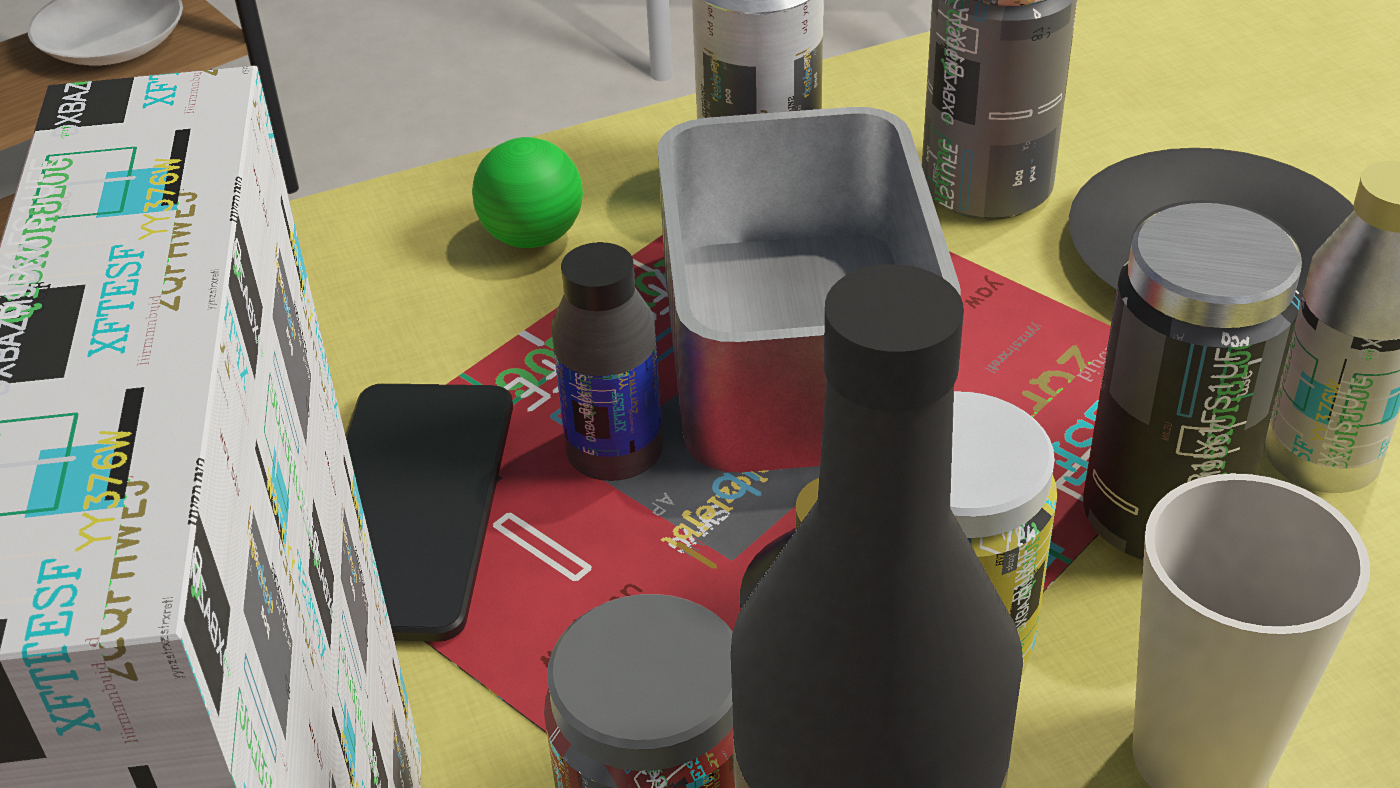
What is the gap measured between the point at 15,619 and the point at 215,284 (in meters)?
0.098

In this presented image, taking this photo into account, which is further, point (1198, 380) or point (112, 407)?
point (1198, 380)

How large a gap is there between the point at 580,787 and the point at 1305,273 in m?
0.488

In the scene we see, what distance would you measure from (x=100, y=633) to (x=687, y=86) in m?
1.902

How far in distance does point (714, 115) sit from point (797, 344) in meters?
0.208

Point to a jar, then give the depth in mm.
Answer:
(642,697), 531 mm

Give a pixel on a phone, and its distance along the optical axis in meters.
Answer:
(428, 495), 0.744 meters

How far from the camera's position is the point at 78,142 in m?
0.426

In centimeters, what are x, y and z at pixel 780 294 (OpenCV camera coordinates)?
(4.0, -4.9, 84.8)

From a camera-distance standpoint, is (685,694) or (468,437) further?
(468,437)

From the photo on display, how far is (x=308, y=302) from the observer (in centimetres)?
49.5

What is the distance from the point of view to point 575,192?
2.842ft

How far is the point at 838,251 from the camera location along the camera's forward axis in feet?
2.861

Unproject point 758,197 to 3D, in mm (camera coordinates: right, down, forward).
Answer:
(30, -99, 863)

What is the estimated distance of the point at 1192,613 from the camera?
549mm

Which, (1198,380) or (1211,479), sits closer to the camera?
(1211,479)

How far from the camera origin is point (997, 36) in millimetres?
816

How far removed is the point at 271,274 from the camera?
1.439 feet

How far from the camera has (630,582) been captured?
71.3 centimetres
